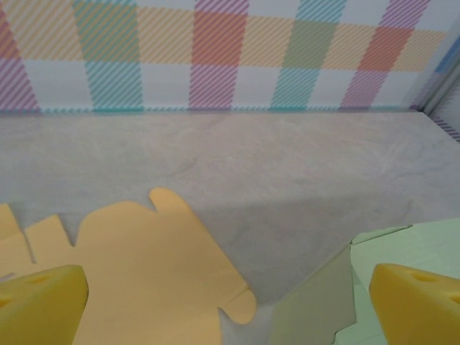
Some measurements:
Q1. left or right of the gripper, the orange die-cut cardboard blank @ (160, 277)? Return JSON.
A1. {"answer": "left"}

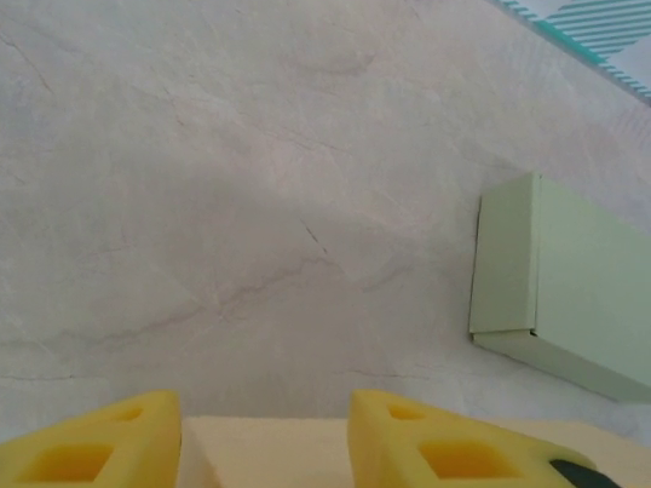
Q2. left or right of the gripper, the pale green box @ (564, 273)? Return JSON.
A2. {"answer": "right"}

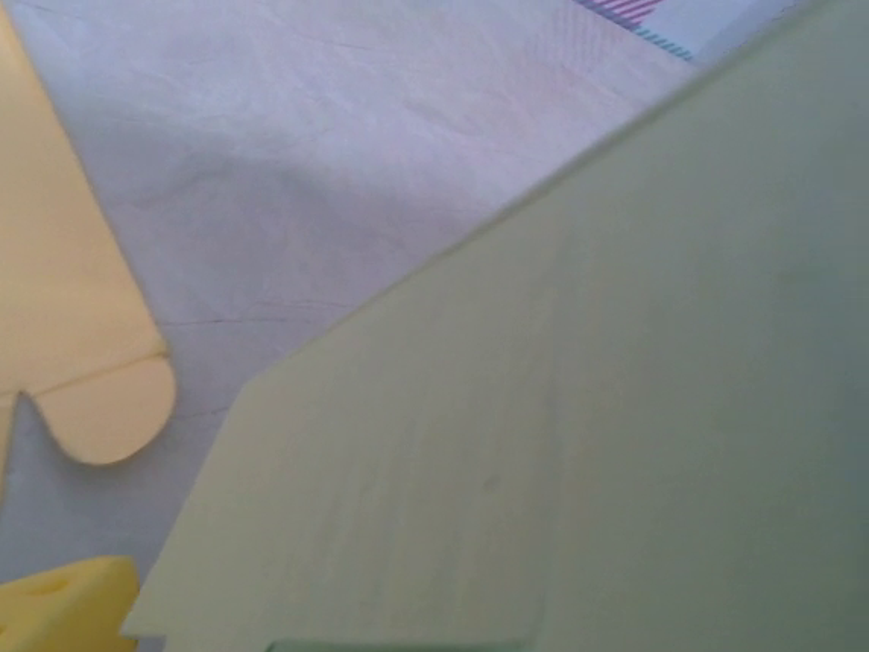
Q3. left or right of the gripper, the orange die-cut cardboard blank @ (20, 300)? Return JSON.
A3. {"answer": "left"}

